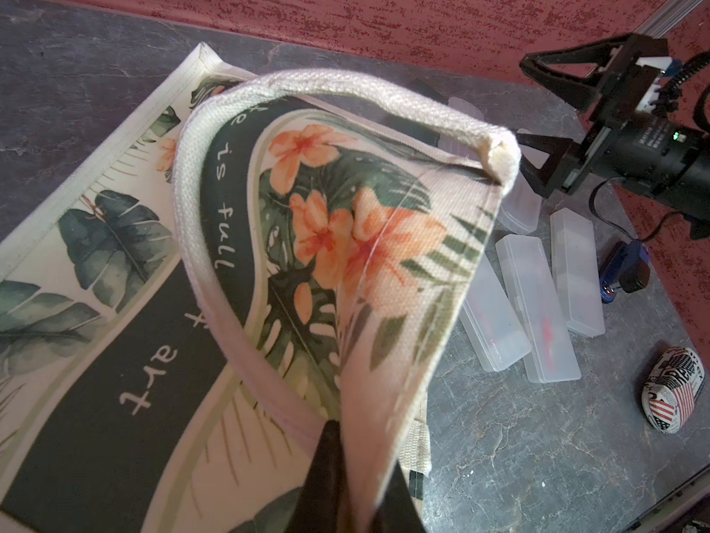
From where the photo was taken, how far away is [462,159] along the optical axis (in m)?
0.116

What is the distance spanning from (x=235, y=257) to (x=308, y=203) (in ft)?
0.180

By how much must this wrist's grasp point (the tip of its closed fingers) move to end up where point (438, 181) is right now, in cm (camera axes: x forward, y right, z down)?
(0.8, 3.0, -7.7)

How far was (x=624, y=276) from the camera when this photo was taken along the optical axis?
48.3 centimetres

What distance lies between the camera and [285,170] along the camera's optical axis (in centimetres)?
14.8

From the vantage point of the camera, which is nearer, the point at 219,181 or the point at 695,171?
the point at 219,181

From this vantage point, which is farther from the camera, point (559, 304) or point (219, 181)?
point (559, 304)

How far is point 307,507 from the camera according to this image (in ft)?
0.207

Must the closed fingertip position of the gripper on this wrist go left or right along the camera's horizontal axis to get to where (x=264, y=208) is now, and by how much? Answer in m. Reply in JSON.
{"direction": "left", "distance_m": 0.046}

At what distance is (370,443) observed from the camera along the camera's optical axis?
7.4 centimetres

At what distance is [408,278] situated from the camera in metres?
0.088

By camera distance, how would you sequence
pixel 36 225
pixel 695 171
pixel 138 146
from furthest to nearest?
pixel 138 146
pixel 36 225
pixel 695 171

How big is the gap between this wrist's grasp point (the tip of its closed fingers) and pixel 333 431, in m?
0.012

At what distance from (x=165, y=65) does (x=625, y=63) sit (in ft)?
1.606

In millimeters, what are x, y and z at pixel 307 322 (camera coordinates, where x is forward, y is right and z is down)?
(126, -20, 22)

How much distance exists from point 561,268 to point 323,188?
0.488m

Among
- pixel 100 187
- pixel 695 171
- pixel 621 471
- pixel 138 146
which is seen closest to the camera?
pixel 695 171

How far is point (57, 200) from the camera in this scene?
0.283 meters

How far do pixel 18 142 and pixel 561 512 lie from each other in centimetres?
69.7

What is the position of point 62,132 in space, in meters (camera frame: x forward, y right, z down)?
(0.308, -0.305, -0.131)

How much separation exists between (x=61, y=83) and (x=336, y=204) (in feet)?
1.353

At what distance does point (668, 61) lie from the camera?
0.857 feet

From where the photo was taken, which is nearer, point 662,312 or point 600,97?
point 600,97

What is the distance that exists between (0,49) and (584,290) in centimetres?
78.9

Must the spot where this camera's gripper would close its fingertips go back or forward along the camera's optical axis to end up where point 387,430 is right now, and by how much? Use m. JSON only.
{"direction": "back", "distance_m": 0.021}

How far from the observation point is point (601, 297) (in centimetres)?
50.1

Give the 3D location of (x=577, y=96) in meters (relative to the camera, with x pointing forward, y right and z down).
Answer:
(0.256, 0.191, -0.137)
